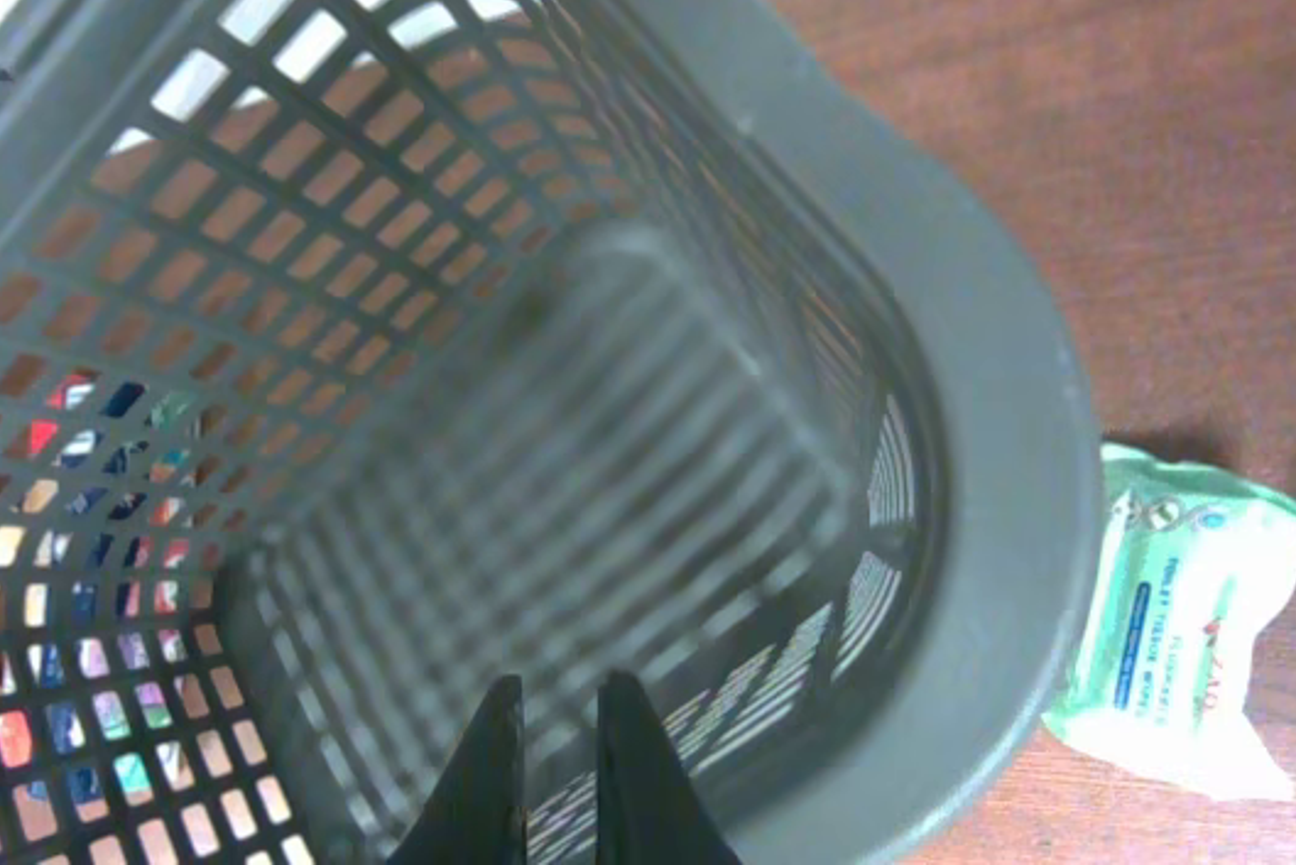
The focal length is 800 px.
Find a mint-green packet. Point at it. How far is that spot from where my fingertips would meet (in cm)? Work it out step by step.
Where the fingertips would meet: at (571, 713), depth: about 9.5 cm
Mint-green packet: at (1213, 537), depth: about 29.1 cm
Forward = object depth - fingertip depth = 29.1 - 9.5 = 19.6 cm
Right of the fingertips: about 23.7 cm
Down from the fingertips: about 0.8 cm
Straight-line distance = sqrt(forward^2 + right^2 + down^2) = sqrt(19.6^2 + 23.7^2 + 0.8^2) = 30.8 cm
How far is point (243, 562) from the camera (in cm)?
50.2
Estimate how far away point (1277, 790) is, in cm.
28.0
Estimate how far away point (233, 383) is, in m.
0.399
